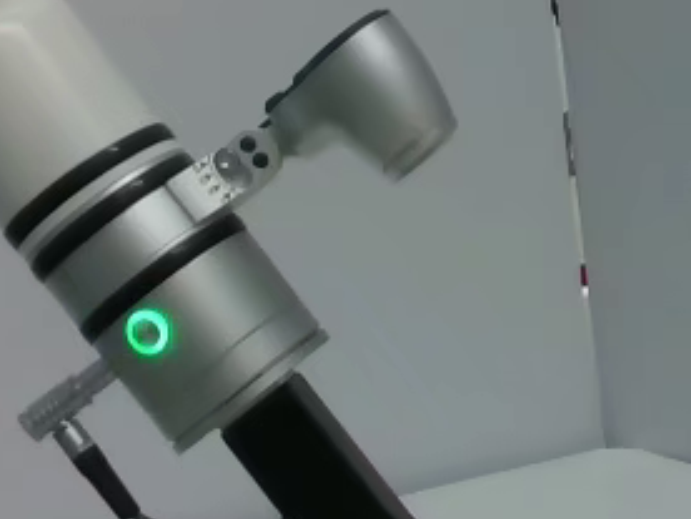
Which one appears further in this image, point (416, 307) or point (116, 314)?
point (416, 307)

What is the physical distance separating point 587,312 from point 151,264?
0.604m

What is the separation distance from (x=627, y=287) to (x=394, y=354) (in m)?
0.160

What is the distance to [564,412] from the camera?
40.35 inches

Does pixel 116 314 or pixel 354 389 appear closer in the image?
pixel 116 314

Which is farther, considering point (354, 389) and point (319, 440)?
point (354, 389)

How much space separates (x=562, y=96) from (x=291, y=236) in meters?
0.213

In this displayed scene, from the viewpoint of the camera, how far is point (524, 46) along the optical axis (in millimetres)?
999

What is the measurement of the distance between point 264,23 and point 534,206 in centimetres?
22.1

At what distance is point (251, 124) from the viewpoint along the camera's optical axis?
93.0 cm

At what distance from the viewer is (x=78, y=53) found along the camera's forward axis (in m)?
0.490

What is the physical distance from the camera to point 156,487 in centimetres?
91.9

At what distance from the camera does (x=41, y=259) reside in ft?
1.566

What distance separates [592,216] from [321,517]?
569 mm

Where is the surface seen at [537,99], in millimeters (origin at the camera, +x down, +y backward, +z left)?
(-107, -1004, -127)

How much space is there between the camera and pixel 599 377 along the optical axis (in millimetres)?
1032

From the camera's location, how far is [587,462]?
3.247ft

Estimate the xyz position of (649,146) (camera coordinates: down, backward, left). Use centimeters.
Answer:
(-7.1, -94.1, -19.1)

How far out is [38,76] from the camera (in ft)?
1.572

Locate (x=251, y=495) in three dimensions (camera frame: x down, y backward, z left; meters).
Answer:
(0.144, -0.943, 0.056)
